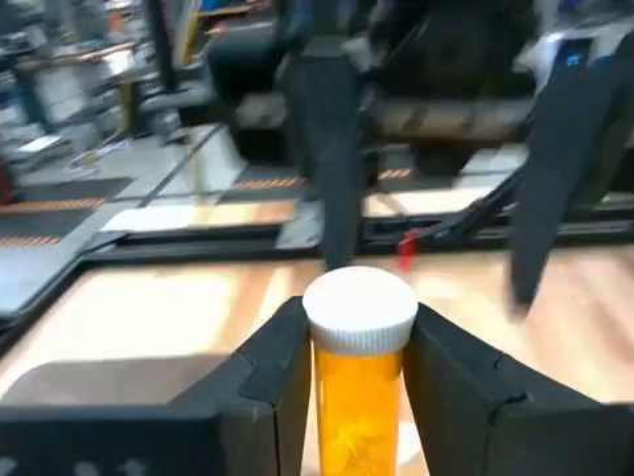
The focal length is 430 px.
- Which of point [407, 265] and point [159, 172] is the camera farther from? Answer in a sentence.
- Point [159, 172] is the more distant one.
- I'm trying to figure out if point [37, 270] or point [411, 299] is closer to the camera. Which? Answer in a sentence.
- That's point [411, 299].
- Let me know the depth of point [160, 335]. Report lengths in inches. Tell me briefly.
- Roughly 17.9 inches.
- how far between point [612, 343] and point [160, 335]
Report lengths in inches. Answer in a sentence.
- It comes to 17.2 inches.
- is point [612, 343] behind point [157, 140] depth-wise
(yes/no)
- no
